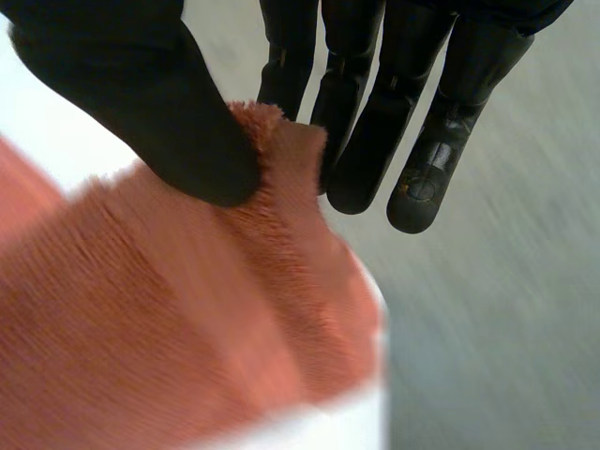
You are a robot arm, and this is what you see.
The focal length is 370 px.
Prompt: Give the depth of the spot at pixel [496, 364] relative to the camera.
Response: 0.619 m

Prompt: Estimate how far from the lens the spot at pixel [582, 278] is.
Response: 0.546 m

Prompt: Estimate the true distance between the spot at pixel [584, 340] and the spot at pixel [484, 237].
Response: 0.236 m

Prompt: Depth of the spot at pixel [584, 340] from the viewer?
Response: 0.576 m

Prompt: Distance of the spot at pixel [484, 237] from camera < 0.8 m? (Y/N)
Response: Y

